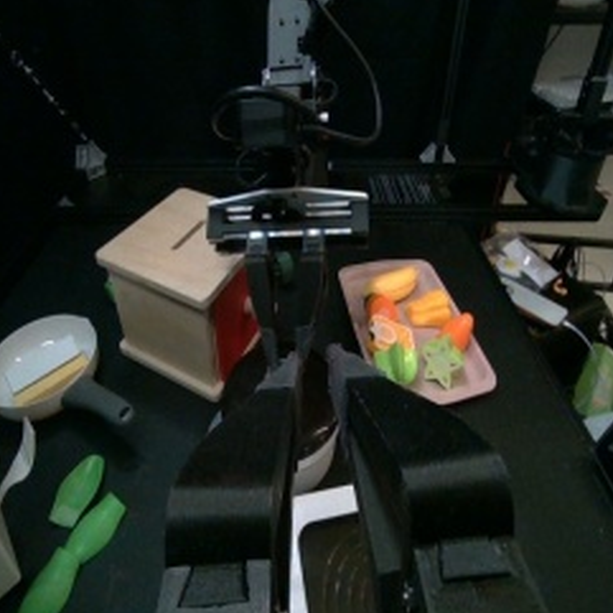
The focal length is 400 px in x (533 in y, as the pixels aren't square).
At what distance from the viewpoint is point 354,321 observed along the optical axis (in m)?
0.497

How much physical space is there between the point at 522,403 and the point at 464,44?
512 mm

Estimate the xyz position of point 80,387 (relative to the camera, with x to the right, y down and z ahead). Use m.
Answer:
(-0.226, 0.061, 0.397)

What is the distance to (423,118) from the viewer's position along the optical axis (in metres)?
0.760

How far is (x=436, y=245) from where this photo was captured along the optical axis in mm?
615

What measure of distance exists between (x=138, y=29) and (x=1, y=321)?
1.437ft

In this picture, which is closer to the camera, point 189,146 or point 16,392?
point 16,392

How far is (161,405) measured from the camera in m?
0.424

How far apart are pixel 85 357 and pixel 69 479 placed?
0.111 meters

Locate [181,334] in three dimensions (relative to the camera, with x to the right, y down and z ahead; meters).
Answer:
(-0.128, 0.022, 0.410)

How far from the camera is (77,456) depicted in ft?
1.262

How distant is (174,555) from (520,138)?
0.850 meters

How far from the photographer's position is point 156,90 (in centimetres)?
74.3

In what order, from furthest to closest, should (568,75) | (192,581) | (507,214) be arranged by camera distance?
(568,75), (507,214), (192,581)

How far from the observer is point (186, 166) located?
30.71 inches

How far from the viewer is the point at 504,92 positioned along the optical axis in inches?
28.85

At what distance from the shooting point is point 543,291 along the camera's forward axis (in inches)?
31.51

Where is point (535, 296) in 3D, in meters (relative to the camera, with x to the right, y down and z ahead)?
(0.445, -0.015, 0.766)

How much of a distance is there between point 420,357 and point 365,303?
9.4 centimetres

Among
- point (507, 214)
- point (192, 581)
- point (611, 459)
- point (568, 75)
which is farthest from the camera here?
point (568, 75)

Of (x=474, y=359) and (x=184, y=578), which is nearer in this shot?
(x=184, y=578)

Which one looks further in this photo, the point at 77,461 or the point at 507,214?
the point at 507,214

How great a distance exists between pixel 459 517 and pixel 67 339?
1.586 ft
